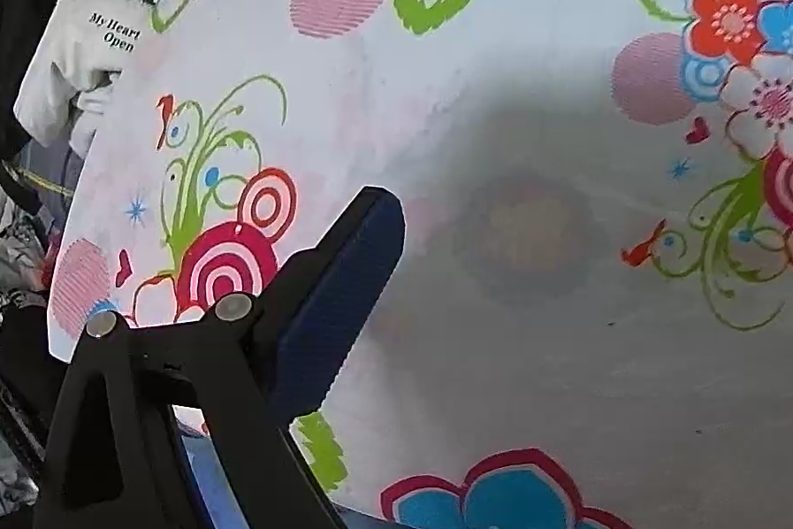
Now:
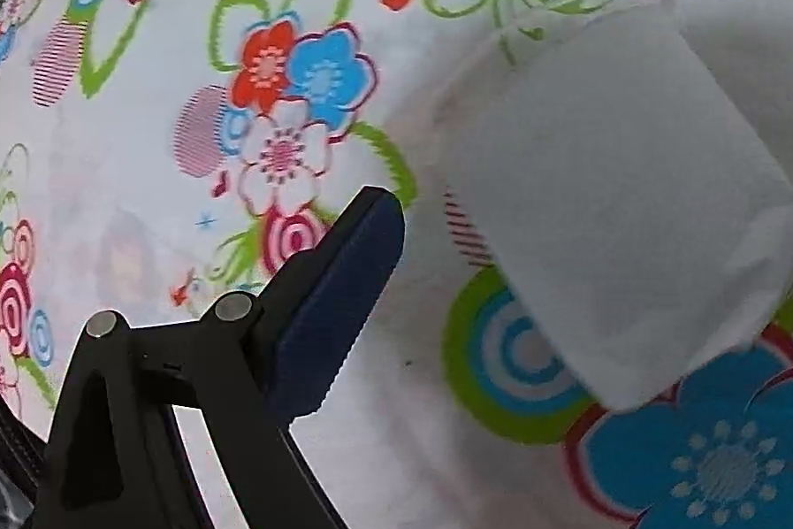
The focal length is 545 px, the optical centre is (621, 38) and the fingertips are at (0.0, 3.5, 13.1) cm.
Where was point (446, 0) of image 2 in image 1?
out of view
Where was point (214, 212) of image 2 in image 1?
[691, 159]
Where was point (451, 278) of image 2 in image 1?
out of view
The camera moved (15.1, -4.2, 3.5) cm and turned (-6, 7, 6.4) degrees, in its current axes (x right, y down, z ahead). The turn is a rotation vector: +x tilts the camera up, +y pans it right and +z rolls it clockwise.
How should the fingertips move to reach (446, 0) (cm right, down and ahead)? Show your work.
Match in image 1: out of view, so can't triangulate
Estimated depth ≈ 18.9 cm
Right of the camera ≈ -6.3 cm
Down from the camera ≈ -1.4 cm
From the fingertips = (right, down, depth) − fingertips = (-6.3, -1.4, 18.9) − (0.0, 3.5, 13.1) = (-6.3, -4.9, 5.8) cm
Between the fingers? no
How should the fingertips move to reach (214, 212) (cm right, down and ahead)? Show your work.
Match in image 1: (691, 159)
Lens distortion: too large to triangulate
Estimated depth ≈ 14.7 cm
Right of the camera ≈ -14.6 cm
Down from the camera ≈ 6.2 cm
From the fingertips = (right, down, depth) − fingertips = (-14.6, 6.2, 14.7) − (0.0, 3.5, 13.1) = (-14.6, 2.7, 1.6) cm
Between the fingers? no
